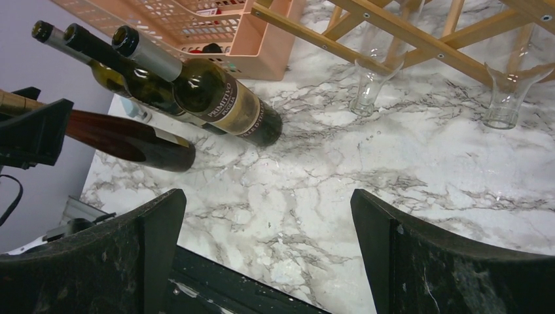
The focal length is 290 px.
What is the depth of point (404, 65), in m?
0.399
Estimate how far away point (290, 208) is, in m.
0.468
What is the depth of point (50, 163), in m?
0.353
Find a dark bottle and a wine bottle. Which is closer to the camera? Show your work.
Dark bottle: at (147, 87), depth ≈ 40.2 cm
Wine bottle: at (211, 94), depth ≈ 35.2 cm
Comparison: 35.2 < 40.2
Closer to the camera: wine bottle
